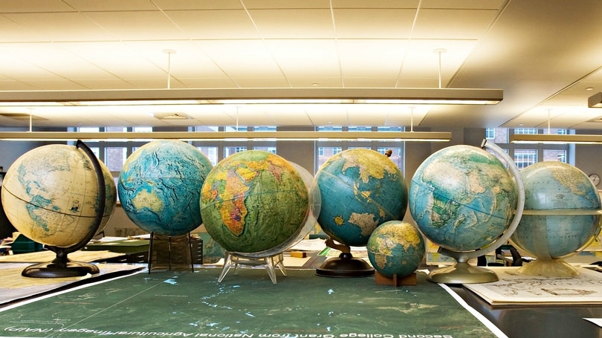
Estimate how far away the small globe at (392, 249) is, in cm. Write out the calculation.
Endpoints: (366, 249), (425, 249)
Real span ≈ 22.4 cm
Apparent span = 425 − 366 = 59 px
Focal length ≈ 500 px
Distance from the camera = focal length × real span ÷ apparent span = 500 × 22.4 ÷ 59 = 189.8 cm
